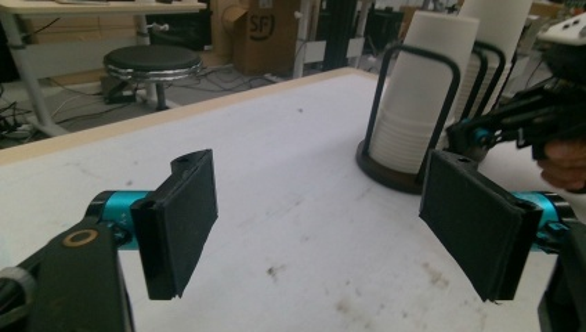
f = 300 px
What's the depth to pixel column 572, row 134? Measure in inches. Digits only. 9.7
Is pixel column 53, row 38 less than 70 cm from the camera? No.
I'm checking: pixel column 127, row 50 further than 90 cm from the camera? Yes.
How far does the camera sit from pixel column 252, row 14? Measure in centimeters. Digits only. 236.6
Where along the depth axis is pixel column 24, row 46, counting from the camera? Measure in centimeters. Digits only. 128.9
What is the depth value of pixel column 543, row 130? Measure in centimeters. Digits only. 25.9
